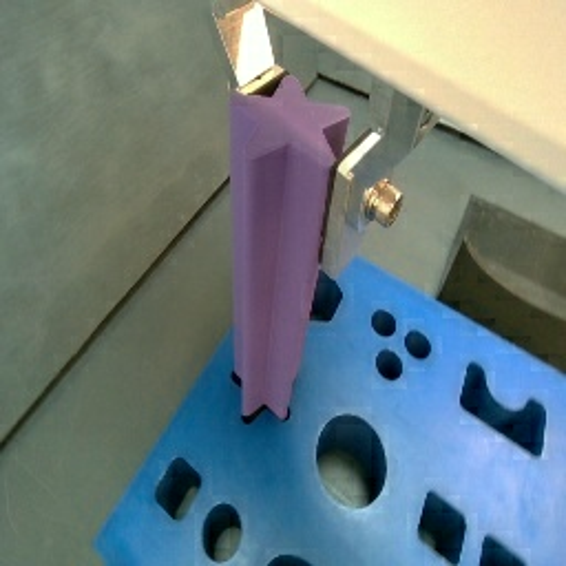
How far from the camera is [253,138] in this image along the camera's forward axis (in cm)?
11.2

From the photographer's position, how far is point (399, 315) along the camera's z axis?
26.2 centimetres

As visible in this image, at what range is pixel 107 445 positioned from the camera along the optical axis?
0.881 ft

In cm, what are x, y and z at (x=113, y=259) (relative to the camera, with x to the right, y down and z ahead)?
(-15.3, -1.8, 32.4)

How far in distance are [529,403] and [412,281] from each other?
129 millimetres

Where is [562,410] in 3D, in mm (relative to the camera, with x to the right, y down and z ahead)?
(188, 62, 226)

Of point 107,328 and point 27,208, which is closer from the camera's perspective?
point 27,208

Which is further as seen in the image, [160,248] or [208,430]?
[160,248]

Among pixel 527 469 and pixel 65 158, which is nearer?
pixel 527 469

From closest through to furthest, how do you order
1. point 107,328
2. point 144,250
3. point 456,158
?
point 107,328, point 144,250, point 456,158

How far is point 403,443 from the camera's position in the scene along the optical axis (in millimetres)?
217

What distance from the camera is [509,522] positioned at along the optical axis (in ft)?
0.639

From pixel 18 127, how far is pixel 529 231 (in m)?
0.448

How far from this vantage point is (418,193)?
39.7 centimetres

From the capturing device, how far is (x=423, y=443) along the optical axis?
217 mm

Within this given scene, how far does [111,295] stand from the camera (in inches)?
12.71

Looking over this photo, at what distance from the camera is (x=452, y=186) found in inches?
15.83

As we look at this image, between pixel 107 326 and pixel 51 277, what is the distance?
0.056 metres

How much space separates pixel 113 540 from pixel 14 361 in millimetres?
150

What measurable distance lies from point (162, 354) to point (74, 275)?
92 mm

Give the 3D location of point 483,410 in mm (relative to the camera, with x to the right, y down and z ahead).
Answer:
(146, 66, 242)

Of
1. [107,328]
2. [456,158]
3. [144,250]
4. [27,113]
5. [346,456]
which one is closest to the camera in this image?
[346,456]

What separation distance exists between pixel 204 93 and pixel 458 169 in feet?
1.015
